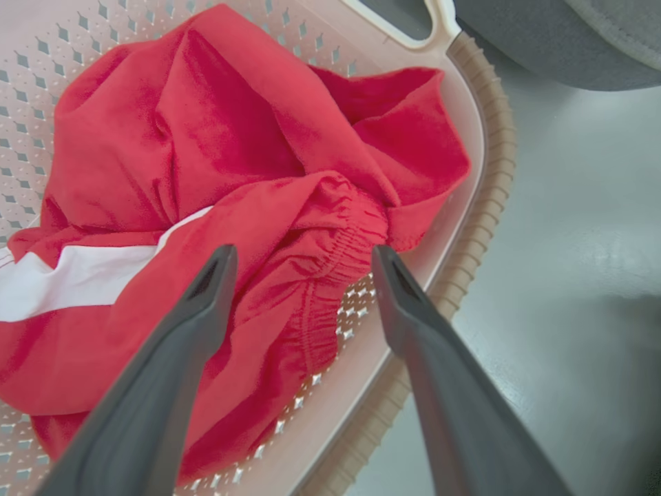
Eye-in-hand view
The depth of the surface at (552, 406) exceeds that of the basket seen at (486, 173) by 16cm.
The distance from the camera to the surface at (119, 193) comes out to 15cm.
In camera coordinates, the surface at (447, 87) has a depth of 16cm.
